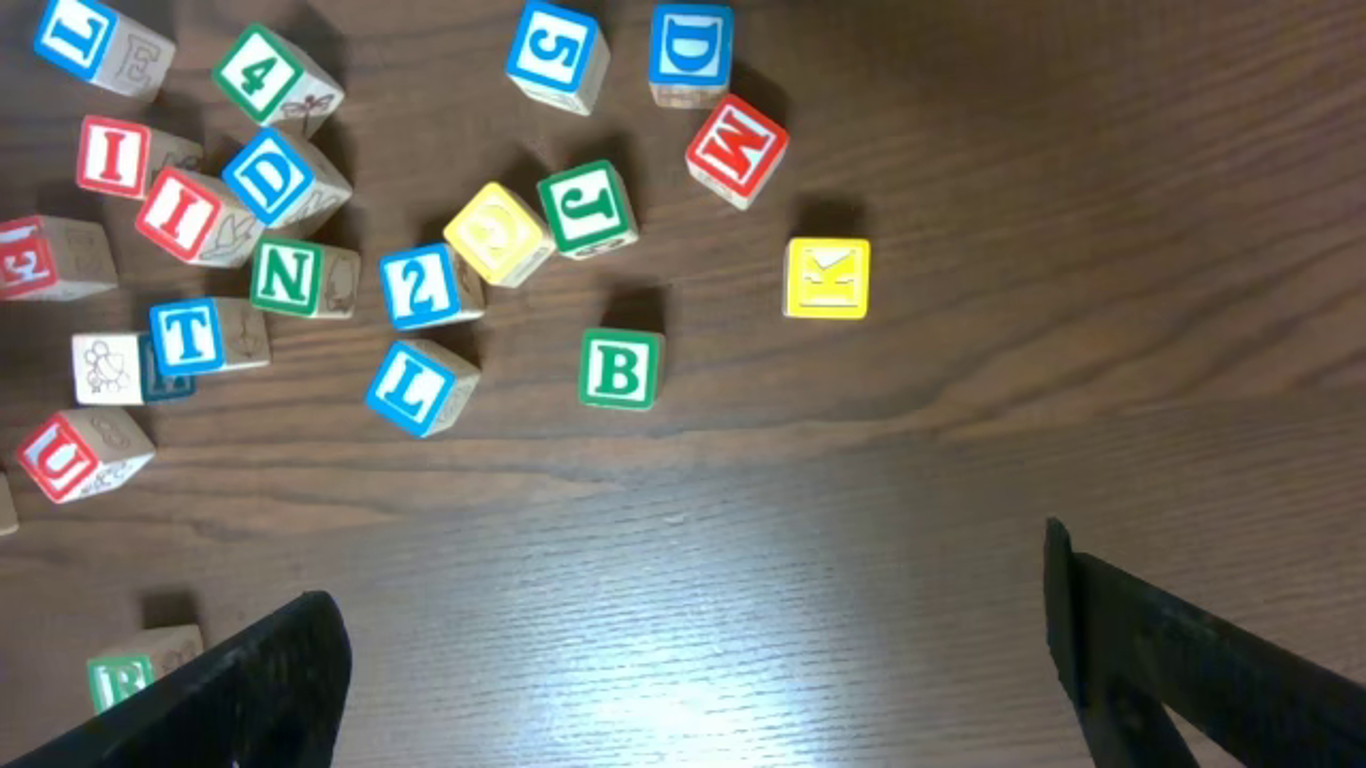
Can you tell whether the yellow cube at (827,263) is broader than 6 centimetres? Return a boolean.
false
